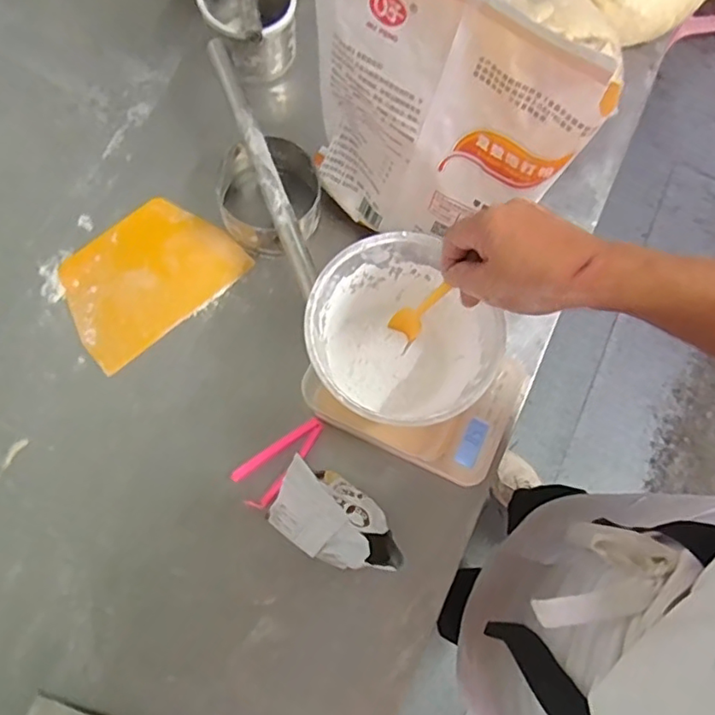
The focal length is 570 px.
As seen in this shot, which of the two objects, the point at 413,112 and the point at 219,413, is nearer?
the point at 413,112

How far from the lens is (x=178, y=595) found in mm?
557

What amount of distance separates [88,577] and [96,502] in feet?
0.234

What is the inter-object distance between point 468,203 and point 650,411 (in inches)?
50.28

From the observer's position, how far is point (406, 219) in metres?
0.599

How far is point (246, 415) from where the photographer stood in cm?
62.4

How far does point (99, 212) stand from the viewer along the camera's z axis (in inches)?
26.07

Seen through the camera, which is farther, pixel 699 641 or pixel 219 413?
pixel 219 413

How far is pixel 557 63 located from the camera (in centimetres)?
40.5

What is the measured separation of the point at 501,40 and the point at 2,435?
58.6 centimetres

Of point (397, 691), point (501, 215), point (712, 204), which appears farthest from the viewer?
point (712, 204)

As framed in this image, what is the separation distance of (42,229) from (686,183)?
1.772 metres

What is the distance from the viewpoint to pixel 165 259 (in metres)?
0.639

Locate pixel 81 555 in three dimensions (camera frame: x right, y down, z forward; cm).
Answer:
(-27.3, 19.7, 56.3)

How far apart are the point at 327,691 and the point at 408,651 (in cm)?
8.8

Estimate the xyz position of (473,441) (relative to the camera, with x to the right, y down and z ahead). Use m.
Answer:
(0.123, 0.089, 0.602)

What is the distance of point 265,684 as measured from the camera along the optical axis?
543mm

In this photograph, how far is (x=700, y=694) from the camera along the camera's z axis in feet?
0.923

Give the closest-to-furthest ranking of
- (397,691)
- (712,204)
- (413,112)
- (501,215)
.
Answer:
(501,215)
(413,112)
(397,691)
(712,204)

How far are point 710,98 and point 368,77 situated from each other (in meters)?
1.831

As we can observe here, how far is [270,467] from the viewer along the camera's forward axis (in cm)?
59.0

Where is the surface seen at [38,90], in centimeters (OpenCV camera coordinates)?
(-38.5, -32.2, 71.6)

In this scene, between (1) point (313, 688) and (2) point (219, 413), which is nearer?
(1) point (313, 688)
